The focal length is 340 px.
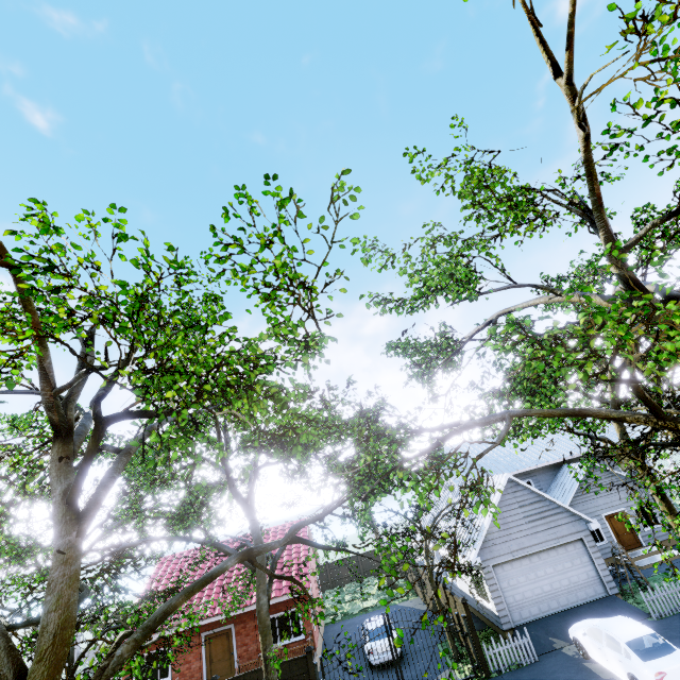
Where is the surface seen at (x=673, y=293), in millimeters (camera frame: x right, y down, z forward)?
(7252, -1006, 7402)

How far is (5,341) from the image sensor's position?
4539mm

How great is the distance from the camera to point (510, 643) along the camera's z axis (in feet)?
50.2

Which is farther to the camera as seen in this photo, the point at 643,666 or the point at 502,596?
the point at 502,596

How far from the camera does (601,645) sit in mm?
12000

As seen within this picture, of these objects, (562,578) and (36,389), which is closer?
(36,389)

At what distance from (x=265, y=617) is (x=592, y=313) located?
14569 millimetres

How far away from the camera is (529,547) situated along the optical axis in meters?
17.1

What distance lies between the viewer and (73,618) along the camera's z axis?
16.3 ft

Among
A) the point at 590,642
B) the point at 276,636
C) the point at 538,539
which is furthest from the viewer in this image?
the point at 276,636

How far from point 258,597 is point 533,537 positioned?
13685 mm

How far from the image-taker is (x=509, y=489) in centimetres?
1823

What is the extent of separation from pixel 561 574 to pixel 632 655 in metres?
6.20

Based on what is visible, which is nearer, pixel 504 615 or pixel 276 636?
pixel 504 615

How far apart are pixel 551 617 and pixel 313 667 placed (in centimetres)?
1096

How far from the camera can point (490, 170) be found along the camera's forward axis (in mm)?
6777

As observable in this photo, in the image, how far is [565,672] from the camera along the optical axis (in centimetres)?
1266

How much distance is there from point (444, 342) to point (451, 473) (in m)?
6.63

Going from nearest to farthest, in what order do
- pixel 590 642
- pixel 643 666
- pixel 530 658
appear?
pixel 643 666 < pixel 590 642 < pixel 530 658

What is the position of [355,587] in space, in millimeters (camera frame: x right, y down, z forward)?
(1439, 23068, 31750)

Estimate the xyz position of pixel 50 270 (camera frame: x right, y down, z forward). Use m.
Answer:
(-4.16, -1.00, 4.89)

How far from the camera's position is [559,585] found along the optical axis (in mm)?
16484

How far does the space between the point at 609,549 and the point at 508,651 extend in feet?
38.4
